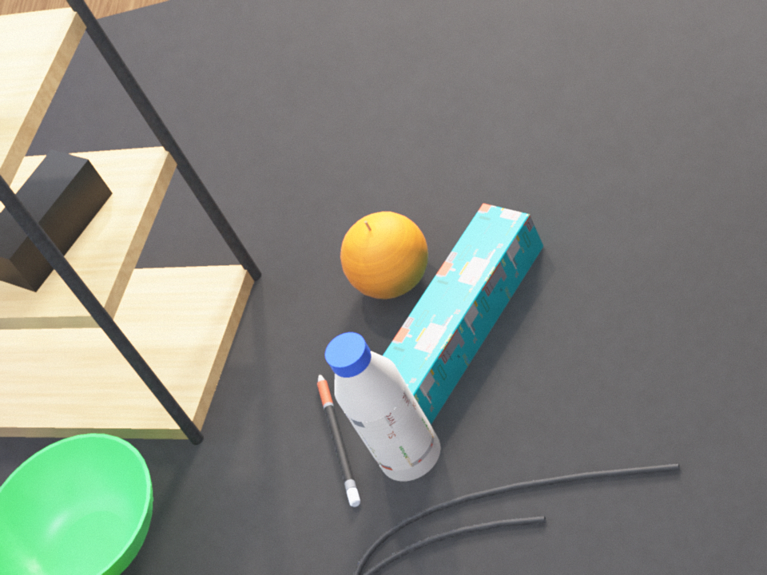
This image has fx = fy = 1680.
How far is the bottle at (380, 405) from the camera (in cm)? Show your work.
Real size ≈ 4.7 cm
Edge pixels: (352, 423), (407, 388)
Size in the image = √((407 − 352)² + (423 − 388)²) = 65 px
Depth = focal length × real size / size in the image = 1680 × 4.7 / 65 = 121.5 cm
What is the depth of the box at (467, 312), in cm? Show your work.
Real size ≈ 5.9 cm
Edge pixels: (428, 287), (491, 327)
Size in the image = √((491 − 428)² + (327 − 287)²) = 75 px
Depth = focal length × real size / size in the image = 1680 × 5.9 / 75 = 132.2 cm
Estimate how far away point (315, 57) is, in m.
1.62
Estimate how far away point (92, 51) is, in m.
1.75
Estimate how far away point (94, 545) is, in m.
1.32
